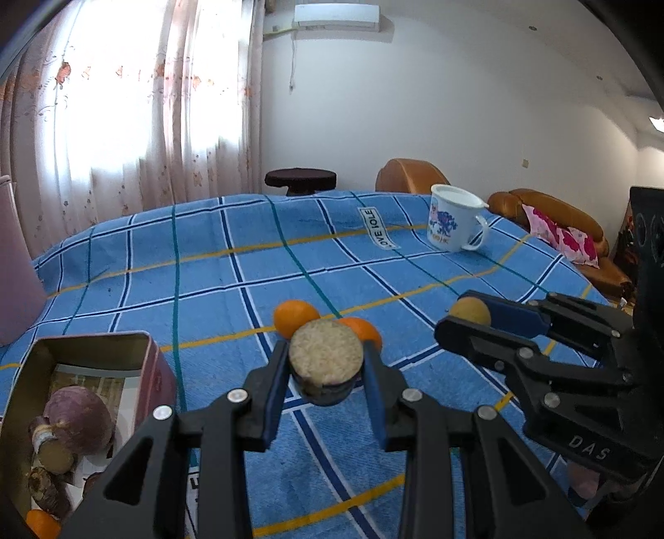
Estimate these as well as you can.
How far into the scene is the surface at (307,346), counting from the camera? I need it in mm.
It's roughly 108 millimetres from the lens.
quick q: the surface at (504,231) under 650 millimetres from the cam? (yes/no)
Yes
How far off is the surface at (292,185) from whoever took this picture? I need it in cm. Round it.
Estimated at 191 centimetres.
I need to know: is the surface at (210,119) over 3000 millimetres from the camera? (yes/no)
No
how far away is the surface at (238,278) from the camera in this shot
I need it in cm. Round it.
Maybe 29 centimetres.
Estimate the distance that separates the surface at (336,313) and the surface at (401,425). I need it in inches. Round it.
Straight line: 7 inches.
